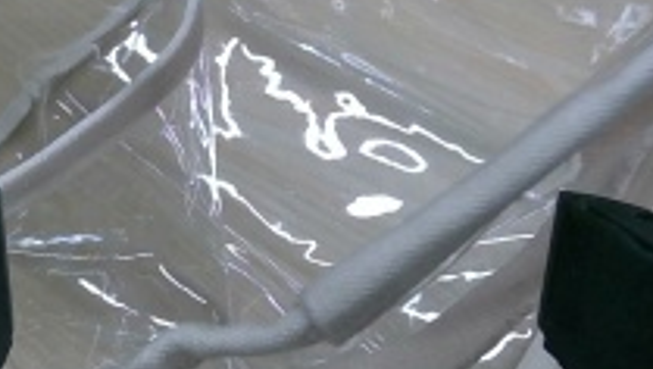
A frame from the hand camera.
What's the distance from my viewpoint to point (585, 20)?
around 318mm

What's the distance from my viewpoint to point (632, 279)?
around 87mm

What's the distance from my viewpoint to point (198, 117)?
around 304mm

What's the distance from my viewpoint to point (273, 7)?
around 330mm

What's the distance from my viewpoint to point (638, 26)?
around 315mm

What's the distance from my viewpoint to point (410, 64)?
around 312mm

